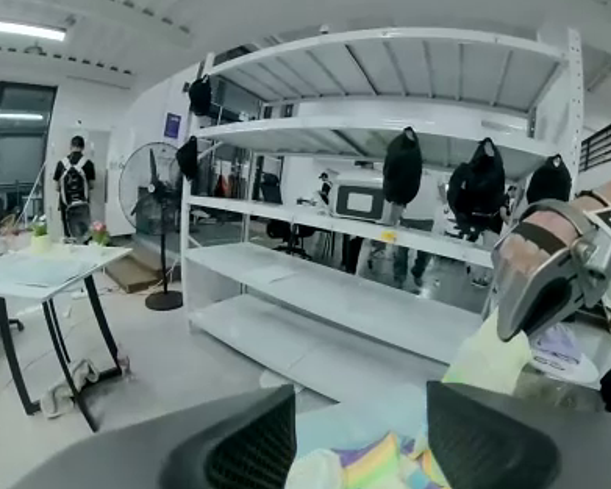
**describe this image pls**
A wrist-camera view of a workshop-like room with mostly empty metal shelves, black items hanging from them, a table on the left, a person with a backpack in the back, and open gripper jaws over colourful material.

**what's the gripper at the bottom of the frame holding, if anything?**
Nothing is clearly gripped; the jaws are open above some colourful fabric-like material.

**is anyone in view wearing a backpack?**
Yes, the person standing at the back left is wearing one.

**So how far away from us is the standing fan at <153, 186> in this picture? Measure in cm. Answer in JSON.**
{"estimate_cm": 187.3}

